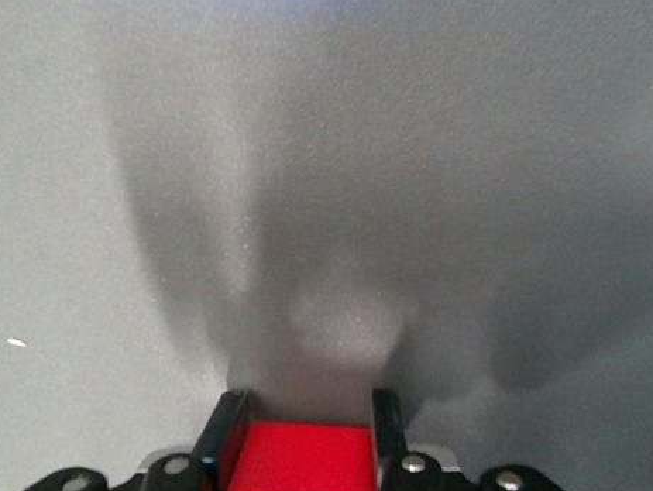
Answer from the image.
Q: How far is point (316, 215) from where the picture was taken? Report lengths in cm. Tell me briefly.
A: The depth of point (316, 215) is 13.5 cm.
Q: How much distance separates the camera from point (454, 443)? Report lengths in cm. Tell me briefly.
A: Point (454, 443) has a depth from the camera of 15.5 cm.
Q: So is point (185, 215) further from the camera than 20 cm, would you say? Return a boolean.
A: false
Q: How far into the scene is point (216, 429), counting from the camera? Report lengths in cm. Tell me briefly.
A: Point (216, 429) lies at roughly 13.6 cm from the camera.
